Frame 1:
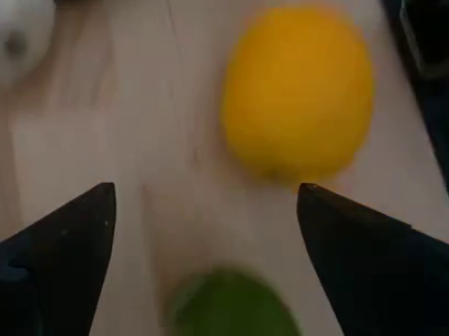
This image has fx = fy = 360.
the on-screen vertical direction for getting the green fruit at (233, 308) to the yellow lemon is up
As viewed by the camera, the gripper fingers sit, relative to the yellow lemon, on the left.
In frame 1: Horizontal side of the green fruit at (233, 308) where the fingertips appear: left
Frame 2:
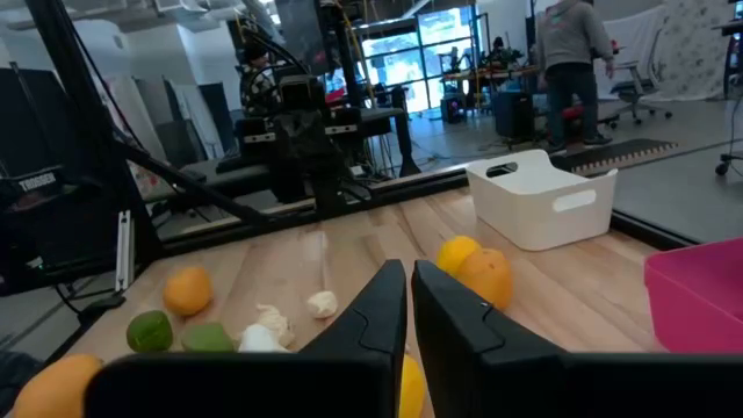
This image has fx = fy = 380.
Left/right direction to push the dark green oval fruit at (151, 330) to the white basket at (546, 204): right.
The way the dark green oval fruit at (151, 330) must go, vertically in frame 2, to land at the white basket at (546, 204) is up.
